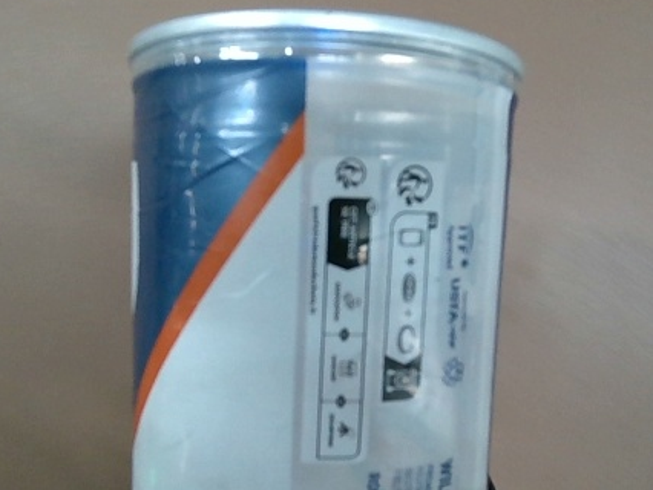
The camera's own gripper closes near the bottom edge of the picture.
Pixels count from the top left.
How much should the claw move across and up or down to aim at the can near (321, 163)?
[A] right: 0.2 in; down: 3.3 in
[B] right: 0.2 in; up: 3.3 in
B
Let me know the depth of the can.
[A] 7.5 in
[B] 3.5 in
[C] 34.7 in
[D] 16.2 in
B
